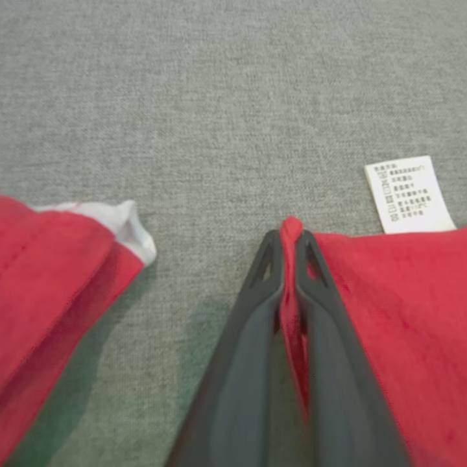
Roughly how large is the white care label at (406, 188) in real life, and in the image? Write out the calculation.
Actual size ≈ 3.0 cm
Endpoints: (397, 159), (420, 231)
Size in pixels = √((420 − 397)² + (231 − 159)²) = 76 px
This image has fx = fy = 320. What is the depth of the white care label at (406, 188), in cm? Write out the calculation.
Depth = focal length × actual size / size in pixels = 320 × 3.0 / 76 = 12.6 cm
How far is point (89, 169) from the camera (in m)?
0.10
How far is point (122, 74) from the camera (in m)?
0.12
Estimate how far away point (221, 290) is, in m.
0.10
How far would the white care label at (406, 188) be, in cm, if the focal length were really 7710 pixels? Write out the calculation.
Depth = focal length × actual size / size in pixels = 7710 × 3.0 / 76 = 304.3 cm
